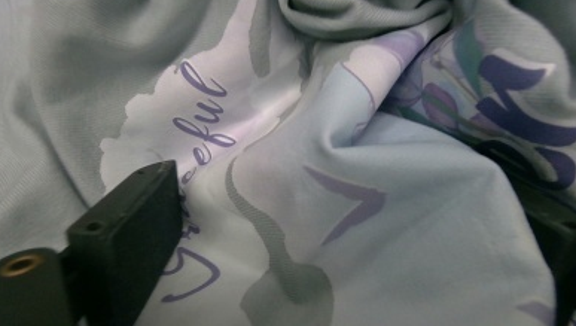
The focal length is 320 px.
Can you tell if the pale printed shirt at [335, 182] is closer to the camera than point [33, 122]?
yes
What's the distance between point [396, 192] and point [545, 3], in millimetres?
58 mm
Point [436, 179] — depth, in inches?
3 in
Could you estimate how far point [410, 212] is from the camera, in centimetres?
8 cm
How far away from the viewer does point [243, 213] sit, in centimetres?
10 cm
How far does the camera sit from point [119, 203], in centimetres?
7 cm
